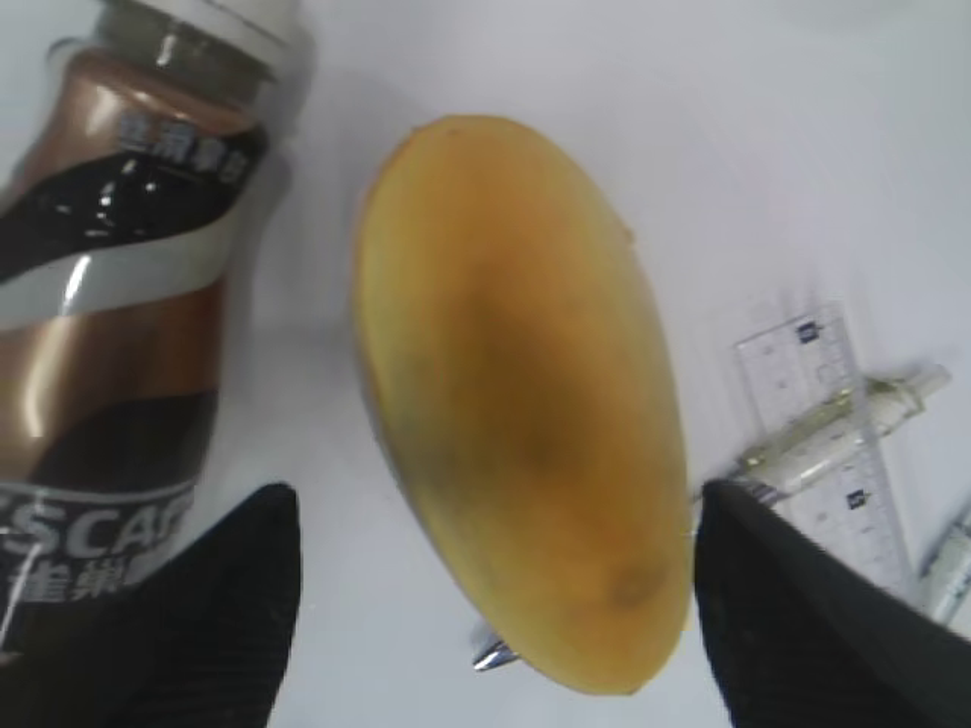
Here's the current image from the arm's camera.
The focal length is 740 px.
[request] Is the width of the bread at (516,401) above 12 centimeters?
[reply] No.
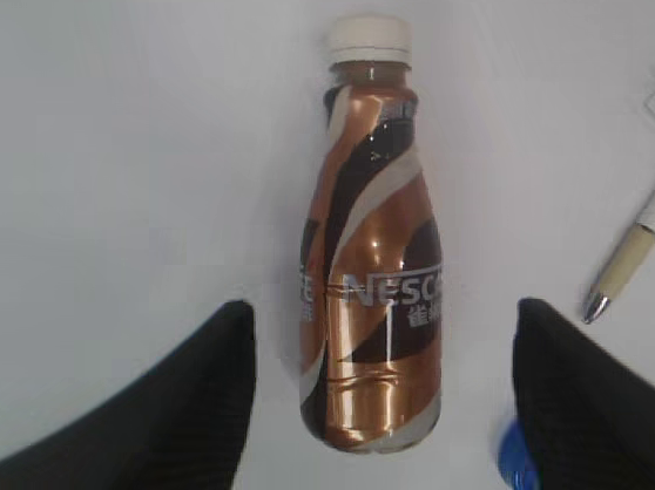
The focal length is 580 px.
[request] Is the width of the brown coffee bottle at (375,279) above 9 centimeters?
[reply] No.
